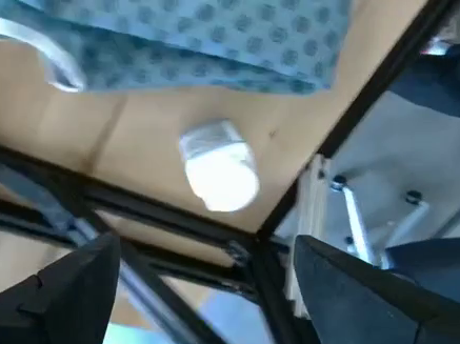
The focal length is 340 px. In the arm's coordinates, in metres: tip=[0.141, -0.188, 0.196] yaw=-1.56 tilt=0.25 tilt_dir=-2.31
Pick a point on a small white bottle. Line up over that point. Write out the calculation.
Small white bottle: pixel (218, 167)
Where the gripper would land: (149, 97)
Offset right in the image ≈ 0.040 m
Offset up in the image ≈ -0.033 m
Image right, in the arm's axes = (cos(yaw), sin(yaw)) = (cos(-1.56), sin(-1.56)) = (0.011, -1.000)
Image up, in the arm's axes = (-sin(yaw), cos(yaw)) = (1.000, 0.011)
Move = offset right × image right + offset up × image up = 0.040 × (0.011, -1.000) + (-0.033) × (1.000, 0.011) = (-0.033, -0.040) m
Goal = tip + move = (0.141, -0.188) + (-0.033, -0.040) = (0.108, -0.228) m
Distance to move = √((-0.033)² + (-0.040)²) = 0.052 m
Lined up before the move (within 0.02 m)? 0.052 ≥ 0.02, so no
